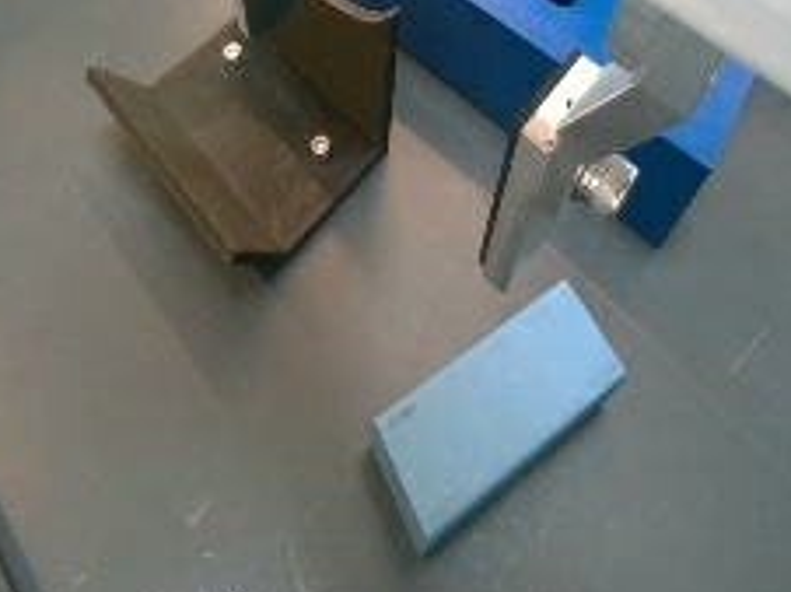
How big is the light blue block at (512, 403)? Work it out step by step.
Actual span ≈ 10.1 cm
Edge pixels: (393, 491), (602, 338)
Apparent span = √((602 − 393)² + (491 − 338)²) = 259 px
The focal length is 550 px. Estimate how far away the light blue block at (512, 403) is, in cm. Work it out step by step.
Depth = focal length × actual span ÷ apparent span = 550 × 10.1 ÷ 259 = 21.4 cm
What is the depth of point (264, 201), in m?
0.281
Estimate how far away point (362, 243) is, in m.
0.279
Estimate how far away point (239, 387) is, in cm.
24.6
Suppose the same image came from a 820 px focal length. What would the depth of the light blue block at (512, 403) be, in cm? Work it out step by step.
Depth = focal length × actual span ÷ apparent span = 820 × 10.1 ÷ 259 = 32.0 cm
